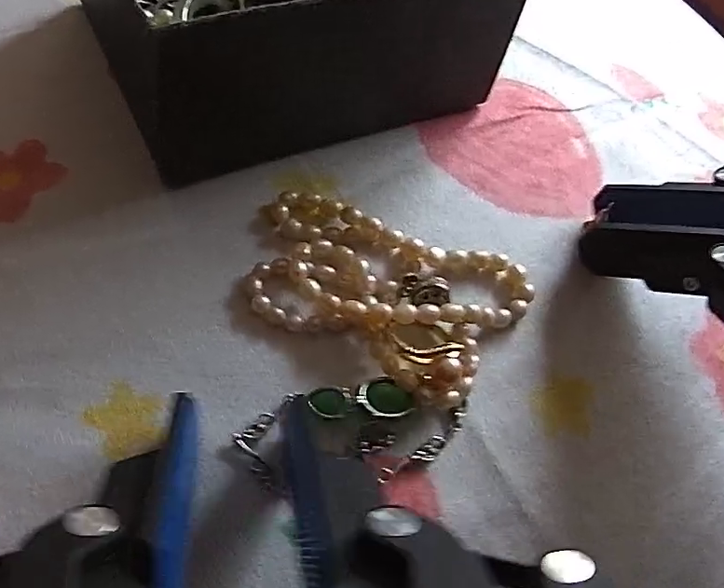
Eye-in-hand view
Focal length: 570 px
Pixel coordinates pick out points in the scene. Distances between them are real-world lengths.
Between the point at (536, 417) and the point at (66, 113), the distance is 174 millimeters.
The distance from the camera to the point at (495, 376) is 149 millimeters.
The distance between the camera and the point at (471, 376) comes out to 142 millimeters.
The point at (524, 198) lies at roughly 187 millimeters from the camera.
The camera depth at the point at (375, 280) is 149 millimeters.
Comparing the point at (536, 417) with the point at (66, 113), the object at greater depth is the point at (66, 113).
Relative to the camera, the point at (385, 163) sits at a depth of 182 millimeters.
Measured point to point, the point at (495, 376) and the point at (524, 198) are 68 millimeters apart.
